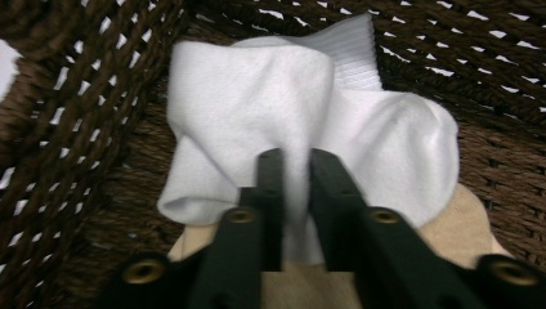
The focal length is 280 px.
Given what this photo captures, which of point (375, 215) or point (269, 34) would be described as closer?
point (375, 215)

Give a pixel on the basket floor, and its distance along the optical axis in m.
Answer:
[137,189], 0.137 m

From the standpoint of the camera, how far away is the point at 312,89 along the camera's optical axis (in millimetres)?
108

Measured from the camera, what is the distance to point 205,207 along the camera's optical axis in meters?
0.102

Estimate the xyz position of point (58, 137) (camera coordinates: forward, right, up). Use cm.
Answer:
(9.6, -7.4, 0.6)

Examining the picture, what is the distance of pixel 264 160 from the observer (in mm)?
94

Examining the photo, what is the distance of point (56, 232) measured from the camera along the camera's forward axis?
0.112 meters

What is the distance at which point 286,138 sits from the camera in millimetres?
101

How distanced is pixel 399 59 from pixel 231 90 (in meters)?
0.101

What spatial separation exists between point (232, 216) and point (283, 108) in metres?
0.048

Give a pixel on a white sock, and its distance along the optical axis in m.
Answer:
(245,97), 0.107 m

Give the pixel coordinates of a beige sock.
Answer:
(464,225)

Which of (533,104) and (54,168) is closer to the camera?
(54,168)

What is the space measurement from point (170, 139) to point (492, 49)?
0.159 metres

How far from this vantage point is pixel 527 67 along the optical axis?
12.8 centimetres

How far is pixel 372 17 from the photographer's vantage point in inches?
5.32

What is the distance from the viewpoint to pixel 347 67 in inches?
5.38

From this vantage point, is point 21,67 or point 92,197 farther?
point 92,197

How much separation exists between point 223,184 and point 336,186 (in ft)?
0.139

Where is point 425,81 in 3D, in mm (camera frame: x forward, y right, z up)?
(156, 86, 41)
